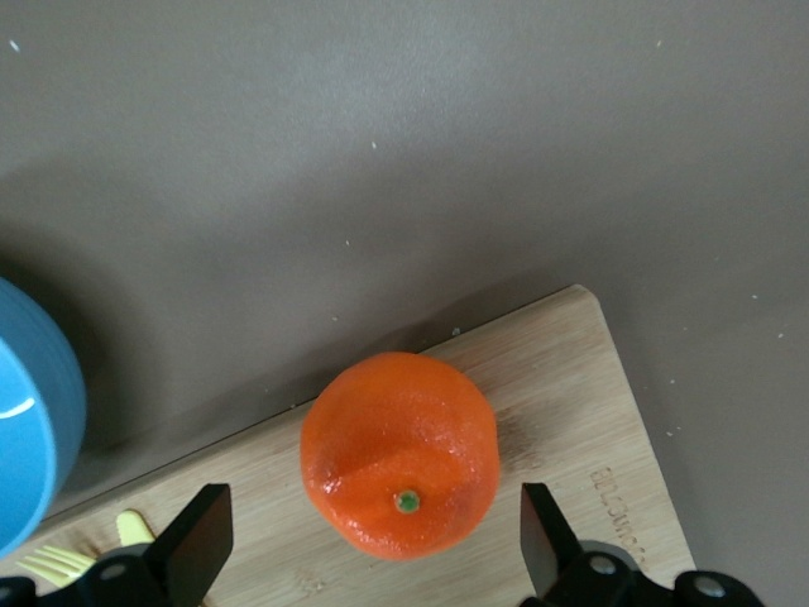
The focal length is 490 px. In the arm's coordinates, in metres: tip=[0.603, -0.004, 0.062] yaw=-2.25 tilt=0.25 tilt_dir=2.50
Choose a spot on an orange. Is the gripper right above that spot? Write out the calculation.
Orange: at (400, 460)
Going straight down, the gripper lands at: (377, 494)
Gap right in the picture ≈ 0.008 m
Gap up in the picture ≈ 0.014 m
Picture right, in the arm's axes = (cos(yaw), sin(yaw)) = (cos(-2.25), sin(-2.25)) = (-0.628, -0.778)
Picture up, in the arm's axes = (-sin(yaw), cos(yaw)) = (0.778, -0.628)
Move = gap right · picture right + gap up · picture up = 0.008 · (-0.628, -0.778) + 0.014 · (0.778, -0.628) = (0.006, -0.015) m
New position = tip + move = (0.603, -0.004) + (0.006, -0.015) = (0.609, -0.019) m
Length of the move = √(0.006² + (-0.015)²) = 0.016 m
Lined up (within 0.02 m)? 0.016 < 0.02, so yes
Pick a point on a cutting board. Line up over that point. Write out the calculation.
Cutting board: at (546, 366)
Going straight down, the gripper lands at: (377, 494)
Gap right in the picture ≈ 0.071 m
Gap up in the picture ≈ 0.020 m
Picture right, in the arm's axes = (cos(yaw), sin(yaw)) = (cos(-2.25), sin(-2.25)) = (-0.628, -0.778)
Picture up, in the arm's axes = (-sin(yaw), cos(yaw)) = (0.778, -0.628)
Move = gap right · picture right + gap up · picture up = 0.071 · (-0.628, -0.778) + 0.020 · (0.778, -0.628) = (-0.029, -0.068) m
New position = tip + move = (0.603, -0.004) + (-0.029, -0.068) = (0.574, -0.072) m
Length of the move = √((-0.029)² + (-0.068)²) = 0.074 m
Already lined up (within 0.02 m)? 0.074 ≥ 0.02, so no
